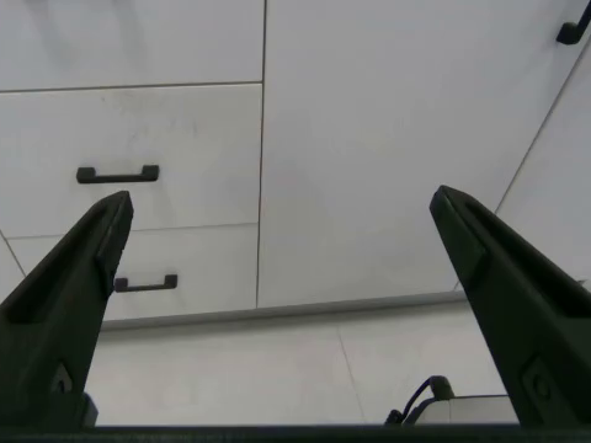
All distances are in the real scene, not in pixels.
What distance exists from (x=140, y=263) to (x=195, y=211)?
0.135 metres

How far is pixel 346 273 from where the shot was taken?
0.733 m

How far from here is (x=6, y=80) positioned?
1.368ft

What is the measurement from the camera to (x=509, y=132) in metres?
0.599

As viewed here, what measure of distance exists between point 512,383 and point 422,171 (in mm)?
545

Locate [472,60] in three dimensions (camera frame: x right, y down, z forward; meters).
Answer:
(0.213, -0.196, 0.515)

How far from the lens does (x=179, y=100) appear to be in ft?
1.531

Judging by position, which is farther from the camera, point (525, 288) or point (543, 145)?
point (543, 145)

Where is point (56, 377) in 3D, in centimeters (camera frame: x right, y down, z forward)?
(-4.8, 3.1, 7.5)

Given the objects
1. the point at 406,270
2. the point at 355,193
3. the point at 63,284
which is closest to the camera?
the point at 63,284

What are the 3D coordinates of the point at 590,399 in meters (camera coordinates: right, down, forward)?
(0.052, 0.032, 0.076)

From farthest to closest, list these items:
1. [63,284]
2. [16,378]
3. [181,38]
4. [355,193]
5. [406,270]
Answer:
[406,270]
[355,193]
[181,38]
[63,284]
[16,378]

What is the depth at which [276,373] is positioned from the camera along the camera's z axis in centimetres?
76.5

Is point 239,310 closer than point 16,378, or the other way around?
point 16,378

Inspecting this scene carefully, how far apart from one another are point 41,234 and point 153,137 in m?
0.238

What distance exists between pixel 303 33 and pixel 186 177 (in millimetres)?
232

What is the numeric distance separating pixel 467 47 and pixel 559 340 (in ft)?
1.647

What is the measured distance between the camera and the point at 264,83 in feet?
1.569

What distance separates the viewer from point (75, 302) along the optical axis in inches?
3.33

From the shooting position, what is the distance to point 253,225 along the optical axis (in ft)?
2.011

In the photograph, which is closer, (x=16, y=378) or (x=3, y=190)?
(x=16, y=378)

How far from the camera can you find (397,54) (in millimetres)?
489

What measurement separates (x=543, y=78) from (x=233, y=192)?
433mm
